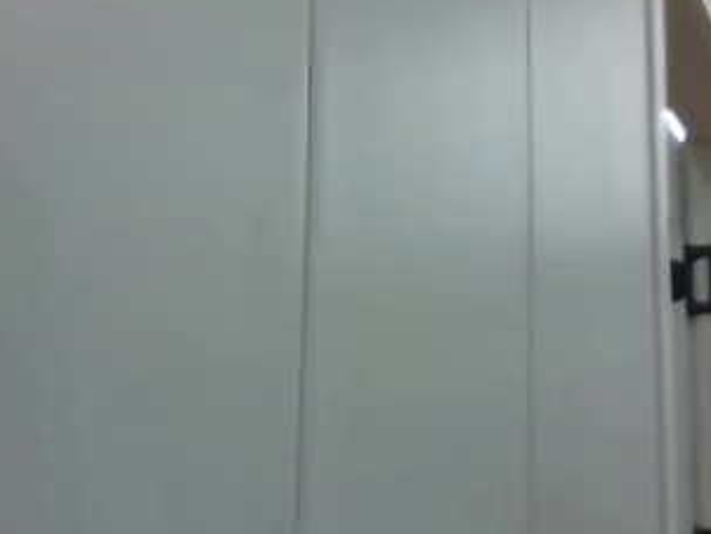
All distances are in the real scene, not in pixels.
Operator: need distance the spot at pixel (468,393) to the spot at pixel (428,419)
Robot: Approximately 5.8 centimeters
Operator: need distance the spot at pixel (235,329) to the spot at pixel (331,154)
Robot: Approximately 11.9 centimeters
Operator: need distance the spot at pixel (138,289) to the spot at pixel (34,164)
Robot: Approximately 6.5 centimeters
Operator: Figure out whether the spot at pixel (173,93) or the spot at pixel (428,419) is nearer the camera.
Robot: The spot at pixel (173,93)
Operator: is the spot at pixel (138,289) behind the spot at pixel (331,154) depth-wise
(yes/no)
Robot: No
